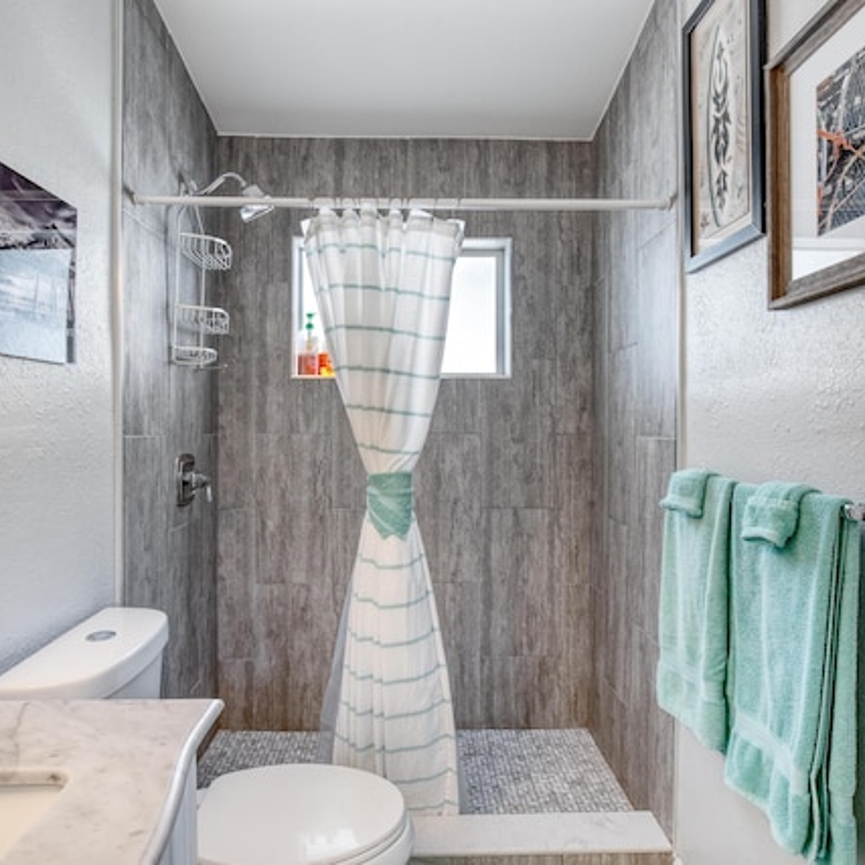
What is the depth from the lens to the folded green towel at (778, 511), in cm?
112.0
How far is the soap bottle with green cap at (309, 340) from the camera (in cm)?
283.0
